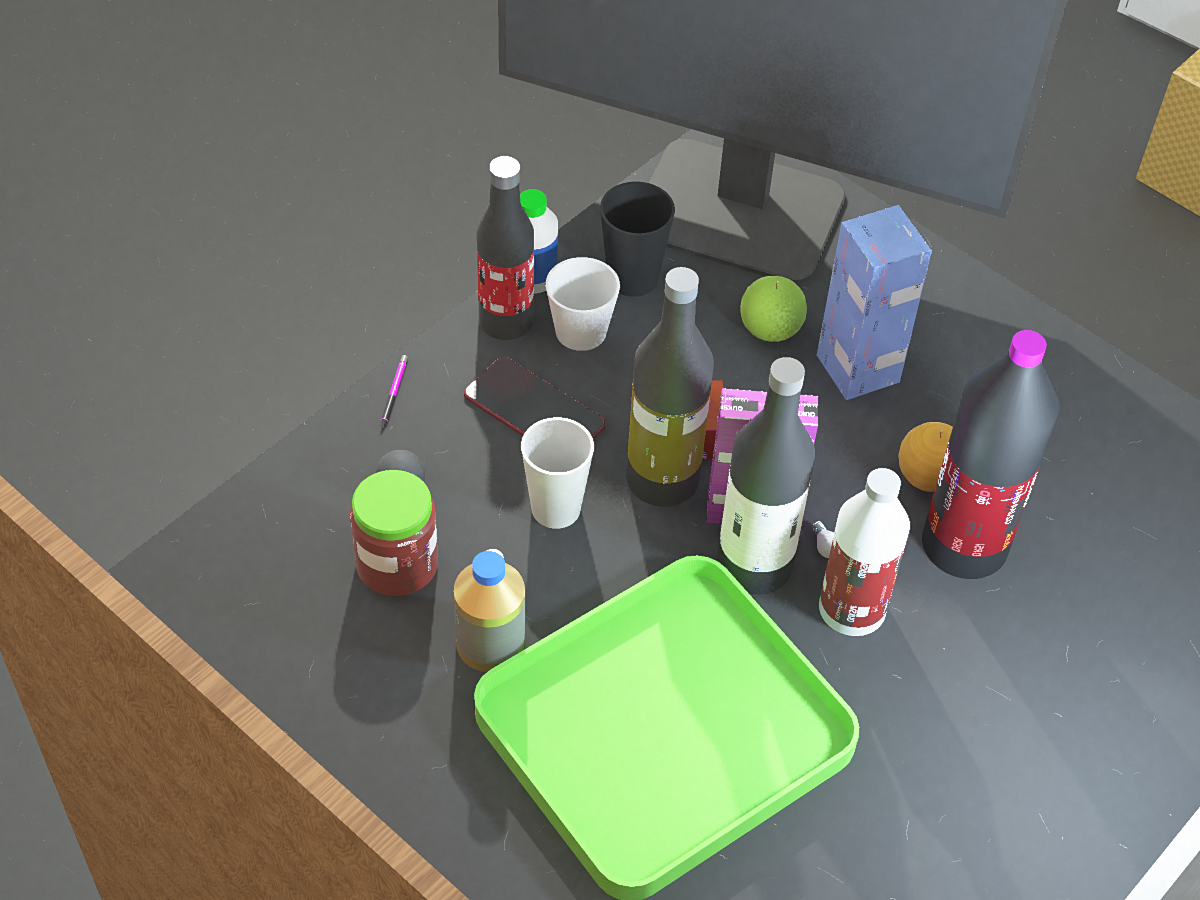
Camera distance of the cup at [582, 301]?
=> 212 centimetres.
Measure how far the pen at [393, 391] and the cup at [582, 301] are from each other.
=> 23 centimetres.
please estimate depth for the bottle at [505, 257]
=> 200 centimetres.
What's the distance from my viewpoint to the point at [495, 706]?
=> 183 centimetres.
Estimate the camera's range to the point at [162, 419].
=> 296 centimetres.
Could you work out the distance between the bottle at [505, 257] and the point at [735, 183]?
=> 34 centimetres.
Calculate the distance from the point at [853, 727] to the point at [495, 706].
=> 34 centimetres.
Camera distance of the point at [494, 721]?
=> 182 centimetres.
